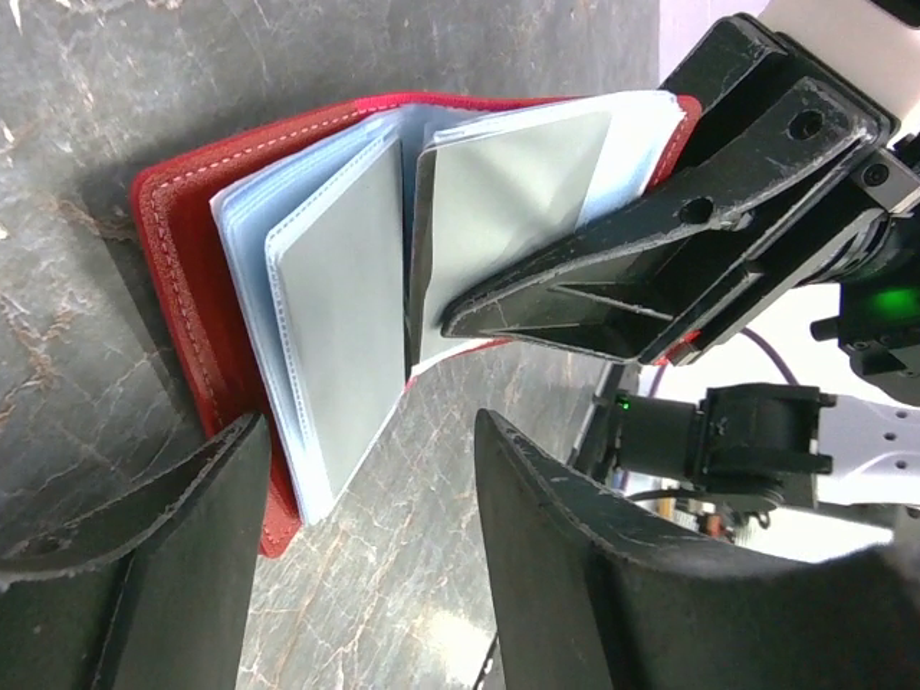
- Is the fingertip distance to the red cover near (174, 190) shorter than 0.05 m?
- nope
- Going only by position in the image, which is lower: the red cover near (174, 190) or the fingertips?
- the fingertips
